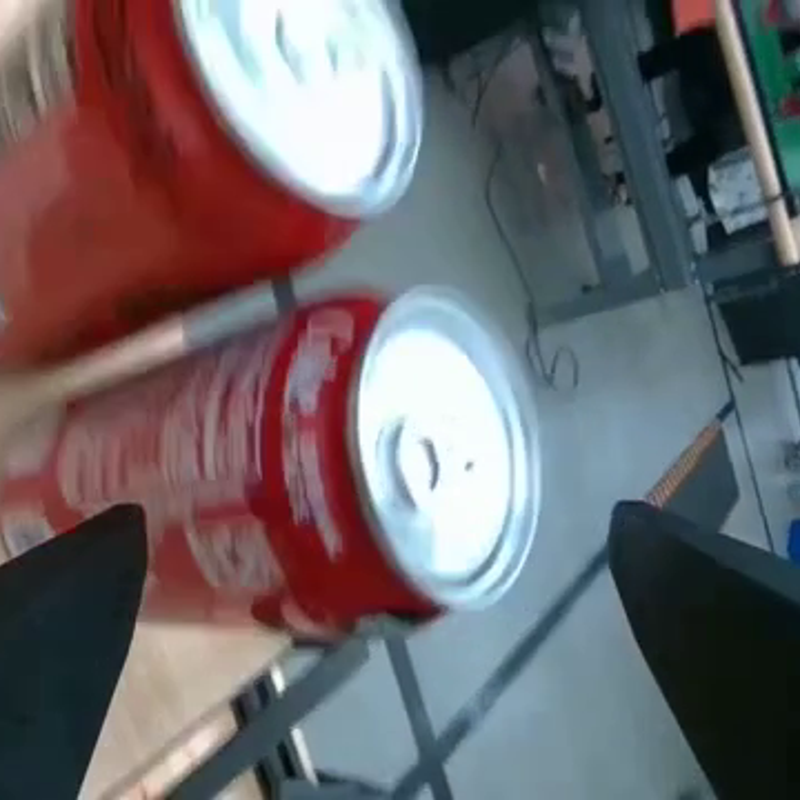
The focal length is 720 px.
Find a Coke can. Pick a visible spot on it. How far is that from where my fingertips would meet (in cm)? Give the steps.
Where the fingertips would meet: pixel (387, 525), depth ~ 10.9 cm
Coke can: pixel (316, 452), depth ~ 11.0 cm
Forward = object depth - fingertip depth = 11.0 - 10.9 = 0.1 cm
Right of the fingertips ~ -1.1 cm
Down from the fingertips ~ -1.1 cm
Distance = sqrt(forward**2 + right**2 + down**2) = sqrt(0.1**2 + (-1.1)**2 + (-1.1)**2) = 1.6 cm
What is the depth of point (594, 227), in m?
2.720
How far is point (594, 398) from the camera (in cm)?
281.5
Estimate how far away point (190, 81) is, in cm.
9.8
